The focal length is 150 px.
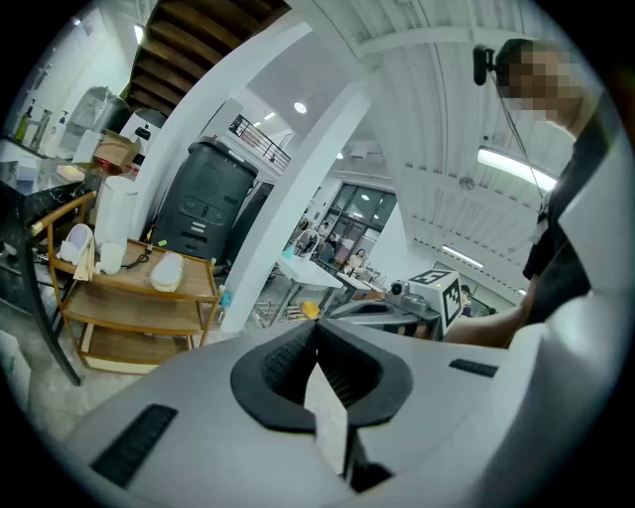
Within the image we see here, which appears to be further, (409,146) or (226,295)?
(409,146)

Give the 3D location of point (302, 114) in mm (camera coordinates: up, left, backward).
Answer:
(4558, 463, -3997)

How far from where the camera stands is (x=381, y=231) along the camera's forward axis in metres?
5.957

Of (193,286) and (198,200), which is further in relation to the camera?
(198,200)

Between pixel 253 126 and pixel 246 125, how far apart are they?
270 millimetres

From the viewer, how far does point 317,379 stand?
3.220 feet

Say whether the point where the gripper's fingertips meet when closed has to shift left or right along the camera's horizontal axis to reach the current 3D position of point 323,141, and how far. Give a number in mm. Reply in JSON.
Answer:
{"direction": "right", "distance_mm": 51}

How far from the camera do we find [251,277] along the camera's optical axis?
106.3 cm

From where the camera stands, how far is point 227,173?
3.104 ft

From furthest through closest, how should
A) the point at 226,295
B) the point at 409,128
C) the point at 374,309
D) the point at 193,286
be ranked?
the point at 409,128 → the point at 226,295 → the point at 193,286 → the point at 374,309

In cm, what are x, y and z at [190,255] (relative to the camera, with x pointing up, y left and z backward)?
(-4.5, 98.6, -97.9)

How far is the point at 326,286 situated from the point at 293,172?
3.268 ft

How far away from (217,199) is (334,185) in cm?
626.7

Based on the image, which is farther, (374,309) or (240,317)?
(240,317)

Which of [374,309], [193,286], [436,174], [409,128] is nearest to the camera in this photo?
[374,309]

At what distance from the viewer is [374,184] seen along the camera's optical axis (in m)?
5.763

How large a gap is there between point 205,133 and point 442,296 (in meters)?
2.587

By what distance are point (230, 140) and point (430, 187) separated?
606.0 cm

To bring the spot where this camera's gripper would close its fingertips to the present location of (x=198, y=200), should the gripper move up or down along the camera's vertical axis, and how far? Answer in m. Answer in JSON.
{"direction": "up", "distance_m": 0.404}

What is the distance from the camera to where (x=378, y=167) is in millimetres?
5113

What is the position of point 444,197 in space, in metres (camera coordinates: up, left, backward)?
(0.972, -2.409, -2.196)

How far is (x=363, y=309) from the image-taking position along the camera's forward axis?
19.7 centimetres

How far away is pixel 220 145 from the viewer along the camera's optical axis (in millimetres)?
788

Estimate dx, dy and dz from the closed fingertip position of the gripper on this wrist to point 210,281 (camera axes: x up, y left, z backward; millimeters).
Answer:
(-88, 479, -474)

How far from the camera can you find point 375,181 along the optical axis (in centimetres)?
576.9

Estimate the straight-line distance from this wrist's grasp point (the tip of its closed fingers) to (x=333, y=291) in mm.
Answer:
1532

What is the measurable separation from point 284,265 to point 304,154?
861 mm
